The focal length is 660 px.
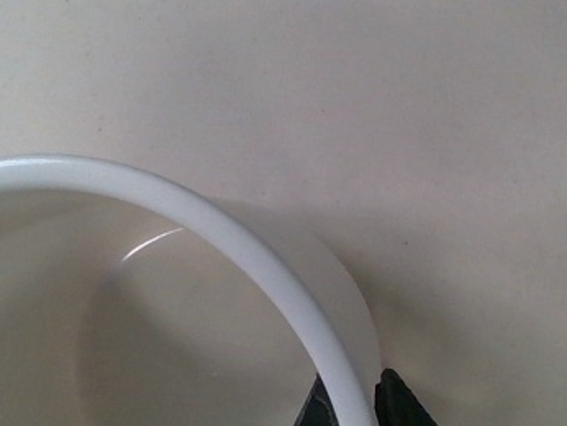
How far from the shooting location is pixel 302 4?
187mm

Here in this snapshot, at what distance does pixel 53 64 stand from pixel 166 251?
0.062 m

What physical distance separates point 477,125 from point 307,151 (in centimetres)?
4.8

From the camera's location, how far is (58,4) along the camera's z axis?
19.0 cm

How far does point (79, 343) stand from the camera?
0.584 feet

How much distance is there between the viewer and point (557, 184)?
0.587ft

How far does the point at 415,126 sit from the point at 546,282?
2.22 inches

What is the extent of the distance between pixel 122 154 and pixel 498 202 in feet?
0.347

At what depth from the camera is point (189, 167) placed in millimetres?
184

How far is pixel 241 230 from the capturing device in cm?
8.1

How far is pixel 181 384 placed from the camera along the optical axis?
177 mm

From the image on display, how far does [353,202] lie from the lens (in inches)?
7.12

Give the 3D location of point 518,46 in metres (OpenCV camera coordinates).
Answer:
(0.066, -0.047, 0.183)

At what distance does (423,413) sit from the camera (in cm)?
8.7

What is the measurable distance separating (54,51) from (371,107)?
91 mm

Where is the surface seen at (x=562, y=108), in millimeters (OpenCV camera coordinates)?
(78, -29, 181)

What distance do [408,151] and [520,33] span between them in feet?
0.151

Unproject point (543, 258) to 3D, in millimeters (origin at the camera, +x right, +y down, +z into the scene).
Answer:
(72, 12, 177)
